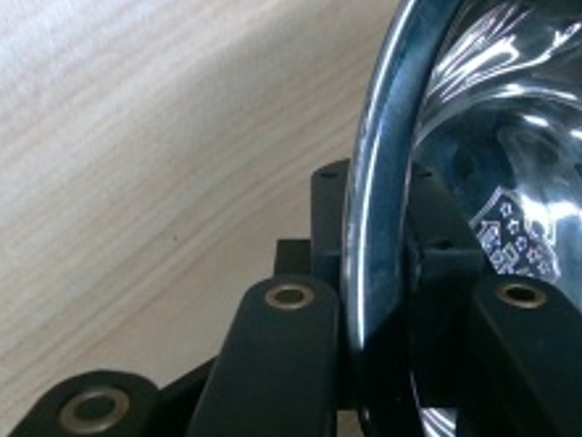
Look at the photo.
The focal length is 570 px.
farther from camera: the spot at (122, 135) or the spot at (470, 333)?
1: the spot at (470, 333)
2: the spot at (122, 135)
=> 2
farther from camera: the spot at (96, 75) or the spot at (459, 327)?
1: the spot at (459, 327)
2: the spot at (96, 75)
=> 2
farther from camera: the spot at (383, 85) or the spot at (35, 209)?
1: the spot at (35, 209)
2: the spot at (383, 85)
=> 1
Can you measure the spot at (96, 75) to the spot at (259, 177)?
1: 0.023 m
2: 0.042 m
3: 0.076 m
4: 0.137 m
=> 2
